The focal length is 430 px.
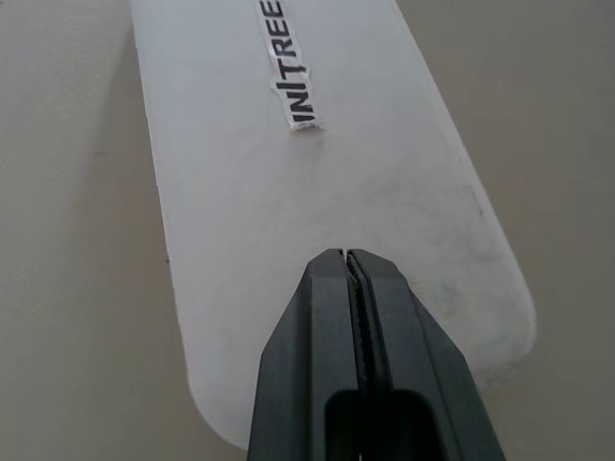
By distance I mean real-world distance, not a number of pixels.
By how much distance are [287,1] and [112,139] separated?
6.9cm

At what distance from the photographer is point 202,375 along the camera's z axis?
9.2cm

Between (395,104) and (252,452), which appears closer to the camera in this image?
(252,452)

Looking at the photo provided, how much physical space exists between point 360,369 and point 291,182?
56 mm

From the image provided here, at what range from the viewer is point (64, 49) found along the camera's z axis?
149 millimetres

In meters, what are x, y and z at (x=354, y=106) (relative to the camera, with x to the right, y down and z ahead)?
(0.013, -0.033, 0.114)

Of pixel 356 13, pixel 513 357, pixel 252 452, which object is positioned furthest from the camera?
pixel 356 13

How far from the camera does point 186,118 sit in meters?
0.117

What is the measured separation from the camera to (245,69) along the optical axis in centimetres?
11.9

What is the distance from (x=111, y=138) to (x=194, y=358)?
79mm

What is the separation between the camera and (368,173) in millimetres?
107

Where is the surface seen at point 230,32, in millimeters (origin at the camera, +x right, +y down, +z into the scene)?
(-22, -58, 124)

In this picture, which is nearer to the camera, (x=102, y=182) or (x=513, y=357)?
(x=513, y=357)

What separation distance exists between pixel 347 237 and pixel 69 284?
0.258 ft

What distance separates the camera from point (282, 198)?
10.4 centimetres

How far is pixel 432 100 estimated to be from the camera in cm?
11.8

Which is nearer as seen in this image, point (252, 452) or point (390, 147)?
point (252, 452)

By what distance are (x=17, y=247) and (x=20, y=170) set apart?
25 millimetres

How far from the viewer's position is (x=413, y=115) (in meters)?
0.115

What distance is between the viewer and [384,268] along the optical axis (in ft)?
0.285

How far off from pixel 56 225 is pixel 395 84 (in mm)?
106

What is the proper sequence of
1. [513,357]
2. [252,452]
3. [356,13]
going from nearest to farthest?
[252,452] → [513,357] → [356,13]

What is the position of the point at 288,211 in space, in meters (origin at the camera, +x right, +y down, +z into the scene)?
(-0.005, -0.004, 0.102)
